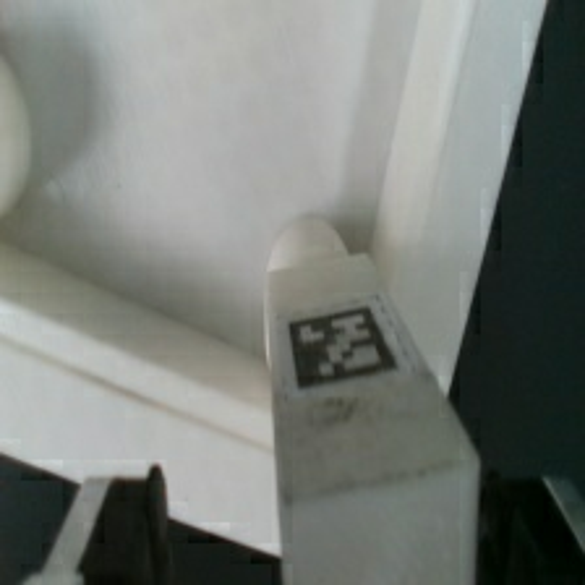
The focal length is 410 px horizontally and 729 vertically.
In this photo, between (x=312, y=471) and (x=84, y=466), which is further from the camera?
(x=84, y=466)

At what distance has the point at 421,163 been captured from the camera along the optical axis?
12.3 cm

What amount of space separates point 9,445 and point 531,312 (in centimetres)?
18.7

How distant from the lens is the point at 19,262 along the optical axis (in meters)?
0.14

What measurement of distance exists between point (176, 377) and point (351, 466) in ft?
0.25

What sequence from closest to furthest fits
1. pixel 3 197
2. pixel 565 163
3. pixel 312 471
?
pixel 312 471 → pixel 3 197 → pixel 565 163

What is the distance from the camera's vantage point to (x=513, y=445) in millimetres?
175

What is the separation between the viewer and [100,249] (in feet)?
0.47

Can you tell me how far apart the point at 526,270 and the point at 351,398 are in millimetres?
117

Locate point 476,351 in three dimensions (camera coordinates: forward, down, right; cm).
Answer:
(16.6, 1.4, 7.2)

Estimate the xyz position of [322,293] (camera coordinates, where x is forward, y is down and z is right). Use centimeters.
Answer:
(10.8, 0.1, 0.7)

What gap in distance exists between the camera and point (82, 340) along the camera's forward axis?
0.404 ft

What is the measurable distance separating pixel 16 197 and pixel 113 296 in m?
0.03

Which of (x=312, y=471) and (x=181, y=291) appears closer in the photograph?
(x=312, y=471)

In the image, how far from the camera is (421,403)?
7.4 cm

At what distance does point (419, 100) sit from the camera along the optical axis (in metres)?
0.13

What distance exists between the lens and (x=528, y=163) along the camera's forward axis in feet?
0.51

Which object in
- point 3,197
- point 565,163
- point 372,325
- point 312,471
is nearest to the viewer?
point 312,471

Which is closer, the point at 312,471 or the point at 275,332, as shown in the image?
the point at 312,471

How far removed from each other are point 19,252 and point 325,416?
0.12m

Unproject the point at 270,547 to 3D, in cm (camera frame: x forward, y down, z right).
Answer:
(14.0, 4.9, -0.9)

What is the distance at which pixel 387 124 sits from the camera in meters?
0.14

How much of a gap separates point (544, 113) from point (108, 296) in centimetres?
16.1
